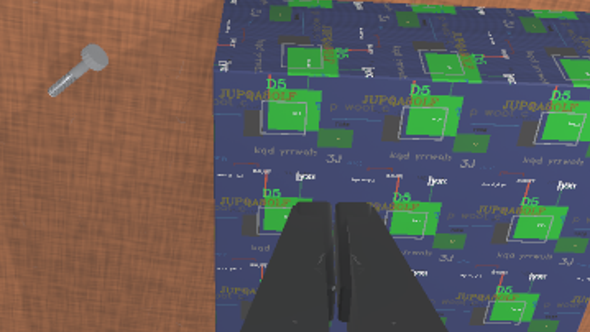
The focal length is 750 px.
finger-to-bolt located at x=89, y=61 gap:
262 millimeters
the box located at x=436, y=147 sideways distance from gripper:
right by 56 millimeters
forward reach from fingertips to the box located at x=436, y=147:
160 millimeters
